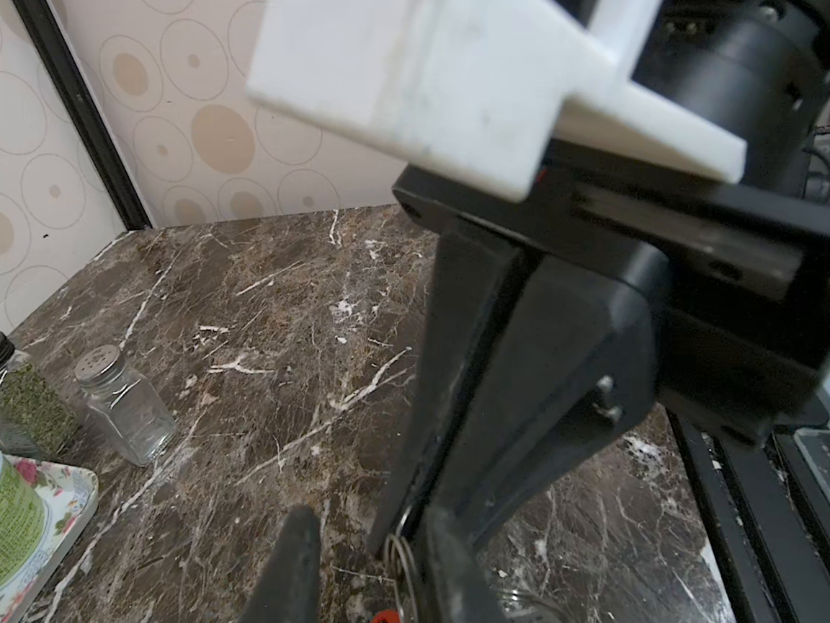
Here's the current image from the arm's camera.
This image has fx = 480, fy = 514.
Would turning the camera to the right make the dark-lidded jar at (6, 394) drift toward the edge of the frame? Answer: yes
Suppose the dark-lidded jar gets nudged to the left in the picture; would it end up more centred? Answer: no
